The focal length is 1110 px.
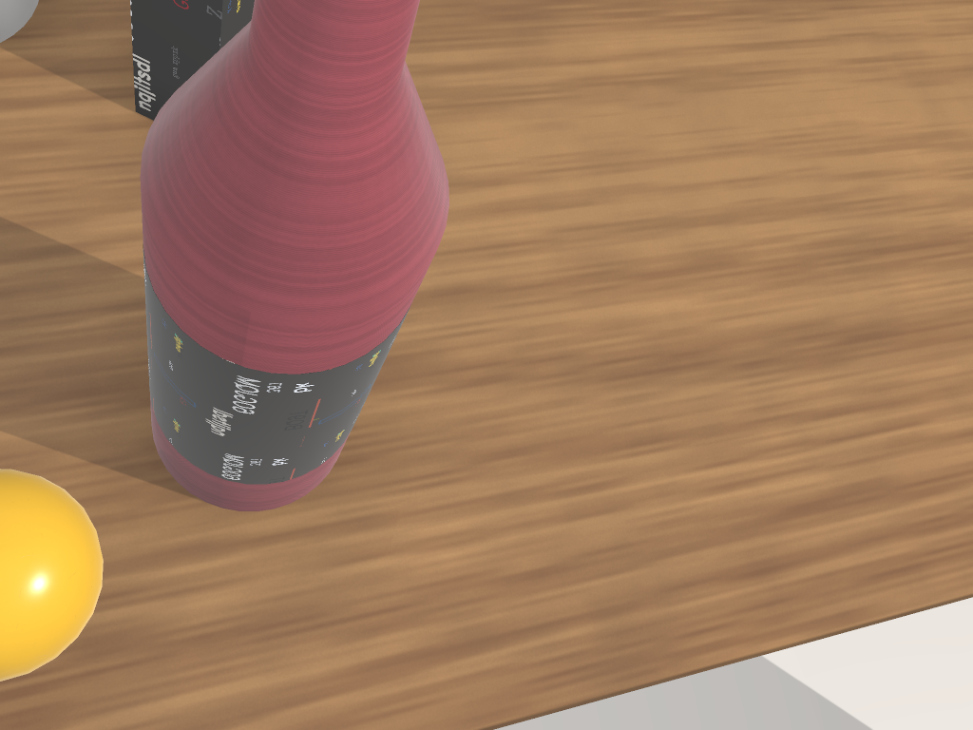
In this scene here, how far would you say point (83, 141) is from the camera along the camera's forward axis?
18.38 inches

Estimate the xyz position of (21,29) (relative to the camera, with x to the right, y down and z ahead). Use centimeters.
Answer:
(-20.1, -14.5, 47.8)

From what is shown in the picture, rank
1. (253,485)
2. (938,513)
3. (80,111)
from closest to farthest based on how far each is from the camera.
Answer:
(253,485), (80,111), (938,513)

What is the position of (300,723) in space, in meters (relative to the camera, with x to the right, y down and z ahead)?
(-0.068, 0.131, 0.405)

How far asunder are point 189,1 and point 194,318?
173mm

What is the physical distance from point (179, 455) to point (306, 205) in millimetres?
182

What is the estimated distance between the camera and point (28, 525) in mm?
348

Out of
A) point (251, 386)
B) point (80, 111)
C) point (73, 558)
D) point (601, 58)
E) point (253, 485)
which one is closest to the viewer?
point (251, 386)

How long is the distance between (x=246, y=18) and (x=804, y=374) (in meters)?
0.292

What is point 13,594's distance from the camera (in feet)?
1.114

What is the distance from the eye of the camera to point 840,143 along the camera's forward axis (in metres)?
0.577

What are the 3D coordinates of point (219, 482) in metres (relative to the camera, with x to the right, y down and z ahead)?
(-0.095, 0.042, 0.395)

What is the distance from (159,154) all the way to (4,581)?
158 millimetres

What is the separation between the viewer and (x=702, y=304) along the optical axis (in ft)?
1.699

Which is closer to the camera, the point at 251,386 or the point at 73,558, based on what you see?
the point at 251,386

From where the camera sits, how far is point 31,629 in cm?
34.4

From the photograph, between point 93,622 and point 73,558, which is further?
point 93,622

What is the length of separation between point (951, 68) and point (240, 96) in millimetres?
510

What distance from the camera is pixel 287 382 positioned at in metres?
0.300

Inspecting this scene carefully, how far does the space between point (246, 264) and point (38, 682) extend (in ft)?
0.713

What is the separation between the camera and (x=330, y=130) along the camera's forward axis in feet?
0.741

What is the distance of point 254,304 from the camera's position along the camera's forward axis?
0.258m

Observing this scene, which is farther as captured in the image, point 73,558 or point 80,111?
point 80,111
